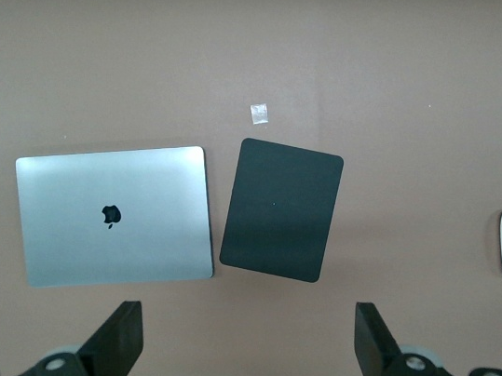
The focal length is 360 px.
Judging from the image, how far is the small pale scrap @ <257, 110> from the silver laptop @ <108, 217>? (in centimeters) 29.0 centimeters
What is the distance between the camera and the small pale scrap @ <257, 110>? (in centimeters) 56.3 centimeters
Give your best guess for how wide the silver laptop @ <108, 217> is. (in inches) 8.2 inches
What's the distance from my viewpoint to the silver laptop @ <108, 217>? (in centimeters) 56.9 centimeters
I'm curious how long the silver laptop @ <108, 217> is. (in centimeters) 30.3 centimeters
